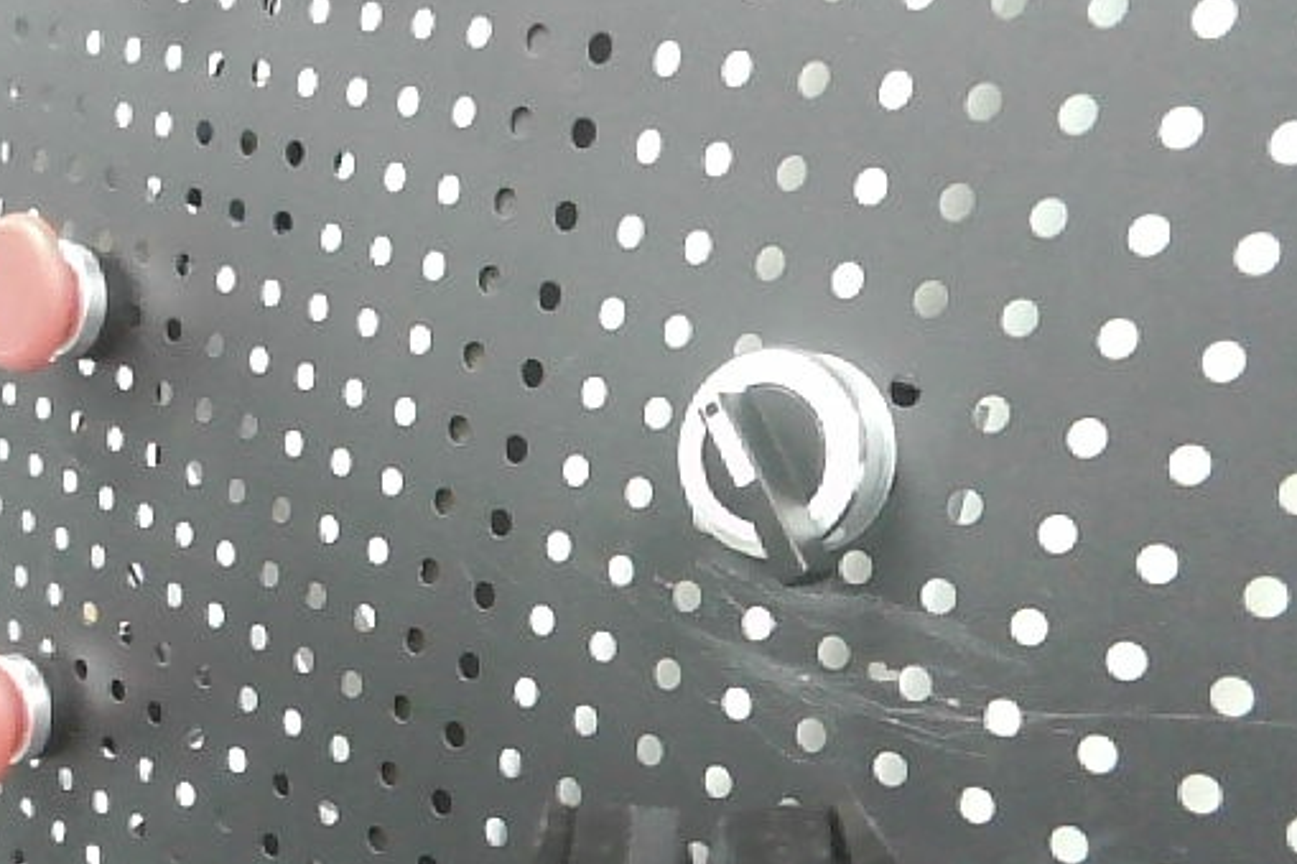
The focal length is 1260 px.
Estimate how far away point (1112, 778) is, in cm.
21.3
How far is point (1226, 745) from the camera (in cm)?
20.3
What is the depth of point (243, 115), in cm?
30.4
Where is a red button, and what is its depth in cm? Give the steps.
Position in the image: (24, 307)
Edges: (22, 215), (22, 370)
Apparent size = 370 - 215 = 155 px
True size ≈ 3.9 cm
Distance from the camera = focal length · true size / apparent size = 1260 · 3.9 / 155 = 31.7 cm
